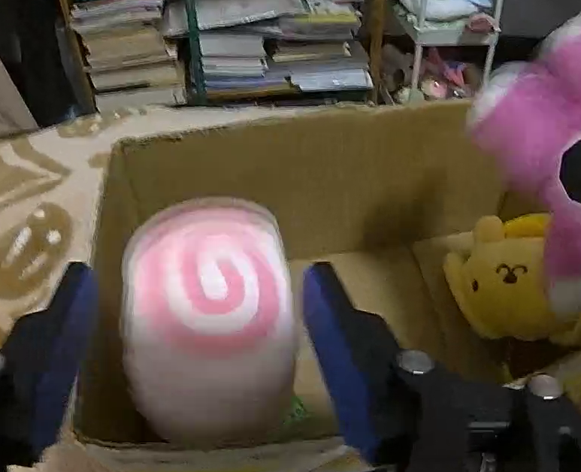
Question: quick q: pixel (x=524, y=298) under 100 mm from the cam? Return a boolean.
Answer: false

Question: What's the camera depth reading for pixel (x=314, y=233)?
Answer: roughly 278 mm

Question: Which of these is closer to the viewer: pixel (x=72, y=318) or pixel (x=149, y=346)?
Answer: pixel (x=72, y=318)

Question: Is pixel (x=327, y=160) or is pixel (x=173, y=65) the farther one from the camera?
Answer: pixel (x=173, y=65)

Question: what is distance between pixel (x=314, y=233) and pixel (x=77, y=302)
Answer: roughly 192 mm

